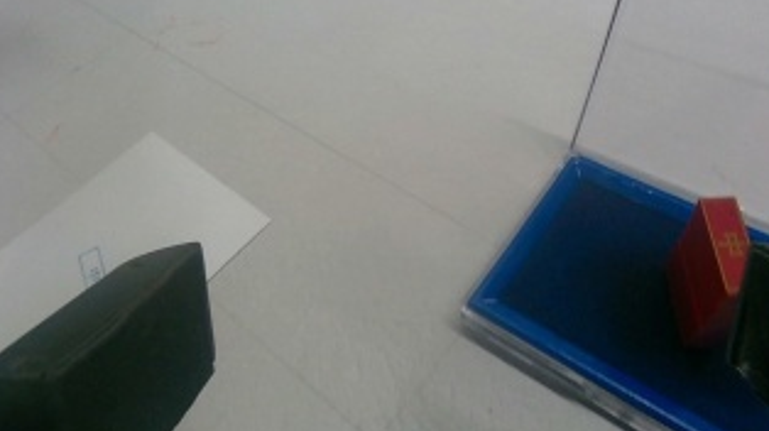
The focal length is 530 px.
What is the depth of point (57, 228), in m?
0.265
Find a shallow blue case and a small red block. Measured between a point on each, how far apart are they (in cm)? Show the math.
Shallow blue case: at (586, 292), depth: about 19.2 cm
Small red block: at (711, 270), depth: about 15.7 cm
Offset in the image plane: about 2.8 cm
Depth offset = 19.2 - 15.7 = 3.5 cm
Distance = sqrt(offset in the image plane^2 + depth offset^2) = sqrt(2.8^2 + 3.5^2) = 4.5 cm
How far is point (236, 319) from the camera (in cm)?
22.3
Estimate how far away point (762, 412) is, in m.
0.163
